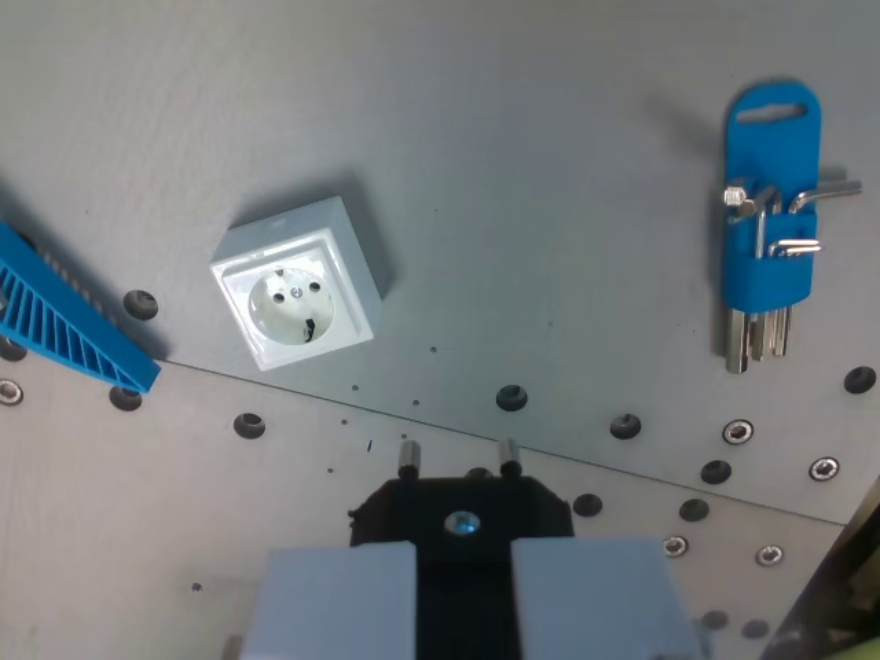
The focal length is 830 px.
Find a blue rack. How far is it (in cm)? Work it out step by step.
Location: (47, 316)
Endpoints: (34, 349), (82, 298)
Size in pixels = √((82 − 34)² + (349 − 298)²) = 70 px
True size ≈ 3.4 cm
Distance = focal length × true size ÷ size in pixels = 830 × 3.4 ÷ 70 = 40.3 cm
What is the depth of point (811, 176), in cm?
40.8
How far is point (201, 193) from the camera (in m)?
0.417
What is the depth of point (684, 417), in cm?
47.8
